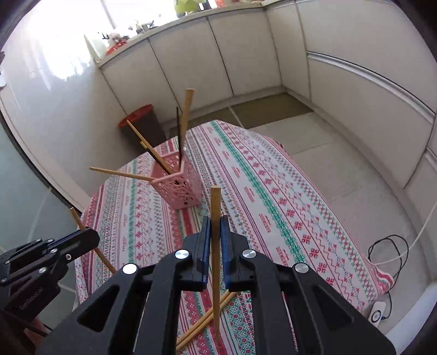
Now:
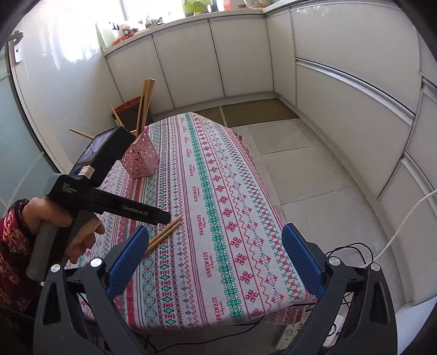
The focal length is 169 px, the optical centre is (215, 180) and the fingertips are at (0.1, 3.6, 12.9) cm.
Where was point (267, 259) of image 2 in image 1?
[342, 261]
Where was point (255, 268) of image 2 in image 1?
[335, 273]
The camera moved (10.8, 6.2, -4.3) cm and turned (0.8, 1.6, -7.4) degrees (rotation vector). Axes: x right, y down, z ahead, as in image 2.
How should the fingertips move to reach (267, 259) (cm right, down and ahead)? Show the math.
In image 1: (342, 261)
Lens distortion: too large to triangulate
Depth by eye ≈ 21.1 cm
Right of the camera ≈ 7.3 cm
Down from the camera ≈ 11.1 cm
From the fingertips = (right, down, depth) - fingertips = (7.3, 11.1, 21.1) - (0.1, 3.6, 12.9) = (7.2, 7.5, 8.2) cm
If I closed now, would that point be between the fingertips? no
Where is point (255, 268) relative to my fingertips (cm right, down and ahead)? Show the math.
In image 1: (335, 273)
Lens distortion: too large to triangulate
Depth by eye ≈ 20.6 cm
Right of the camera ≈ 5.5 cm
Down from the camera ≈ 12.2 cm
From the fingertips = (right, down, depth) - fingertips = (5.5, 12.2, 20.6) - (0.1, 3.6, 12.9) = (5.4, 8.6, 7.7) cm
If I closed now, would that point be between the fingertips? no
